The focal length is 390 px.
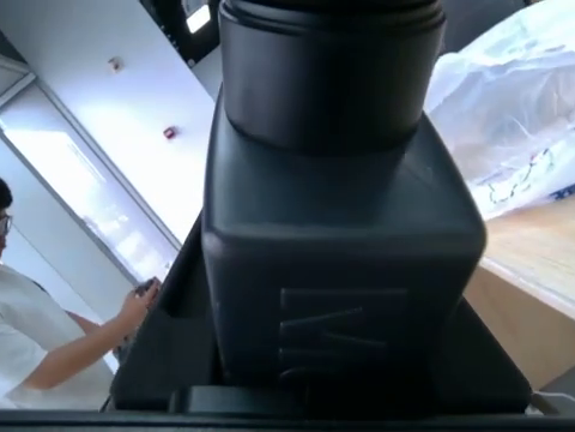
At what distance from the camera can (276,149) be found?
6.3 cm

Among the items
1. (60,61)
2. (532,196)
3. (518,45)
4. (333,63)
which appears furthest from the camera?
(60,61)

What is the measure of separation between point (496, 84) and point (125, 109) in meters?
3.618

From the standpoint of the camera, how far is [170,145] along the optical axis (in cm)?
371.5

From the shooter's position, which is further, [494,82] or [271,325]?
[494,82]

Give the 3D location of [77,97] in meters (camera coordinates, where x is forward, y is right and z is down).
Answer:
(3.539, -1.953, -1.098)

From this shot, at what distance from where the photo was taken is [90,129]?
3645 mm

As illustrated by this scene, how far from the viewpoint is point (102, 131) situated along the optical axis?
3659 millimetres

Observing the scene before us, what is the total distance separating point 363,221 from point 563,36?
1.874ft

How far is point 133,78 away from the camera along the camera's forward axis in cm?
352.5

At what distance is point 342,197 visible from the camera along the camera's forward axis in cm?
5.6

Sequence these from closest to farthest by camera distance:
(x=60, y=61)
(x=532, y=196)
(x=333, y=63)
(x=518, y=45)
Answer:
(x=333, y=63), (x=532, y=196), (x=518, y=45), (x=60, y=61)

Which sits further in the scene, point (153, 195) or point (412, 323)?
point (153, 195)

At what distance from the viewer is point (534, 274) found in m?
0.357

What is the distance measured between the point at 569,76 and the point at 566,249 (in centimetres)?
29.4

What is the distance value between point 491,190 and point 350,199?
473 mm

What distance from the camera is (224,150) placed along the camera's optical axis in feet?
0.202

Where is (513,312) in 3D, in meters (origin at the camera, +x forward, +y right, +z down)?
(1.195, 0.674, 0.289)

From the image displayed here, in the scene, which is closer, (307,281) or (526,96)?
(307,281)

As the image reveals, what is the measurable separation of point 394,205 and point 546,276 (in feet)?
1.193

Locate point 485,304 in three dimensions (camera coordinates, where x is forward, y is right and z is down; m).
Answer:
(1.187, 0.589, 0.262)

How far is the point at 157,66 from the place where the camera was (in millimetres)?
3511

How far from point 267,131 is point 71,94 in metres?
4.156
